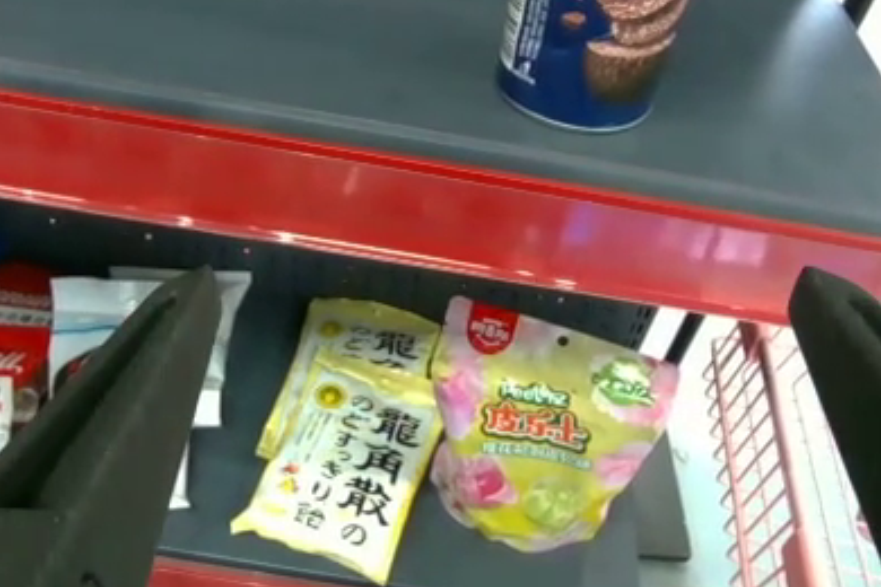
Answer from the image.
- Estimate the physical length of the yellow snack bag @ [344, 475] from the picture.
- Around 17.5 cm
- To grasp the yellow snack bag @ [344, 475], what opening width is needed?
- Around 11.7 cm
